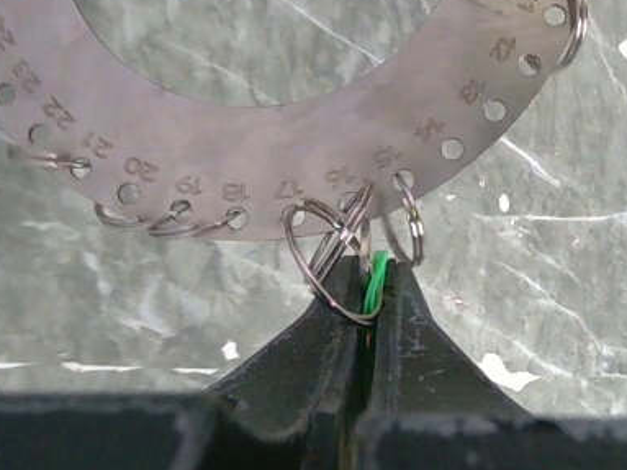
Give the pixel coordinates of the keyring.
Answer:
(257, 144)

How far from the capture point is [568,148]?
1.109 ft

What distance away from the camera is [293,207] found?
139 millimetres

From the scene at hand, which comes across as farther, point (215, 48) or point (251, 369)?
point (215, 48)

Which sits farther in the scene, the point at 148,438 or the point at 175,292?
the point at 175,292

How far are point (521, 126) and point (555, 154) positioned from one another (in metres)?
0.024

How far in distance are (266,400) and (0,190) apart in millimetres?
229

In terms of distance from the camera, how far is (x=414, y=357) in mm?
92

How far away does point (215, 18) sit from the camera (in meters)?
0.289

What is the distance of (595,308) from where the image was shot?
35.2cm

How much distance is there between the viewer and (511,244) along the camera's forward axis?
0.335m

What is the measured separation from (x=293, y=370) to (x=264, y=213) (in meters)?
0.059

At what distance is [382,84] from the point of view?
0.144 m

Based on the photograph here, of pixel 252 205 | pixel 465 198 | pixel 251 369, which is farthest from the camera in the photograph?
pixel 465 198

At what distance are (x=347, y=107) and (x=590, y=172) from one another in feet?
0.784

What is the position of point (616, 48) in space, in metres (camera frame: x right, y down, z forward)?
(0.155, -0.096, 0.340)

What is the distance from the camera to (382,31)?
0.307 m

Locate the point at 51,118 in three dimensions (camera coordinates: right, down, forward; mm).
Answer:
(-53, -24, 152)
